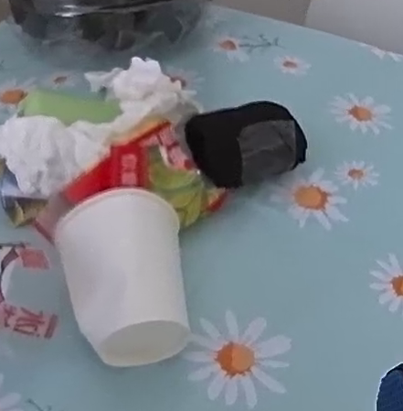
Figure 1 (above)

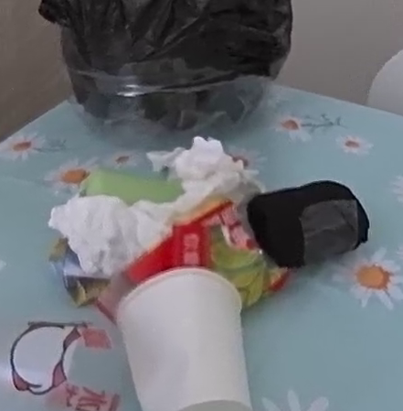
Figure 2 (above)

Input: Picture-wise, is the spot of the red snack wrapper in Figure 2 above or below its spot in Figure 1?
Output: Below.
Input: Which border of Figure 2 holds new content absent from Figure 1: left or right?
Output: Left.
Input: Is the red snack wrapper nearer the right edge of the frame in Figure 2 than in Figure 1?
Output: Yes.
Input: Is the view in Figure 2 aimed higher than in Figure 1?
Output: Yes.
